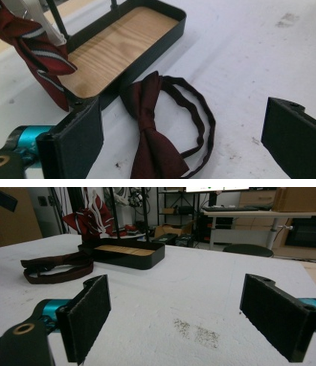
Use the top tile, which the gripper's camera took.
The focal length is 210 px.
Please report the distance between the lens and pixel (114,1). I need it in centimeters. Number only.
30.5
Looking at this photo, would you say pixel (172,3) is nearer to the camera than pixel (284,148)? Return a boolean.
False
I'd like the distance from the camera to pixel (280,32). I need it in centimeters. Number only.
32.5
Could you work out the distance between pixel (19,47) and pixel (280,32)? I need it in centimeters. Number only.
34.7
How far does the camera sit from pixel (211,108)? I need it in centimeters. Number only.
23.9
distance from camera to pixel (19,47)? I need it in centimeters. Number only.
15.6
Quick one: depth of pixel (209,31)? I need it in centimeters. Number only.
32.6
